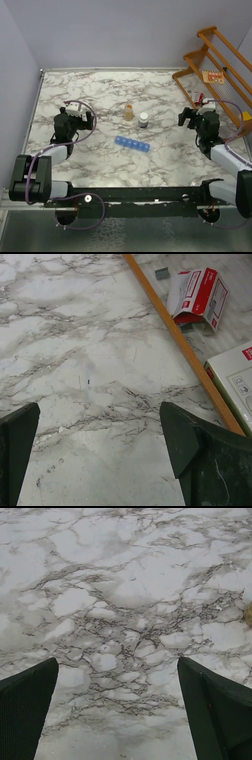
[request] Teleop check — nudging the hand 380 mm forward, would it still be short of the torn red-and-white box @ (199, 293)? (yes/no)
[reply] No.
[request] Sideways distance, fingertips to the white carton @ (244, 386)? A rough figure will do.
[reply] Right: 143 mm.
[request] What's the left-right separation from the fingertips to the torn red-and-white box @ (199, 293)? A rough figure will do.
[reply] Right: 118 mm.
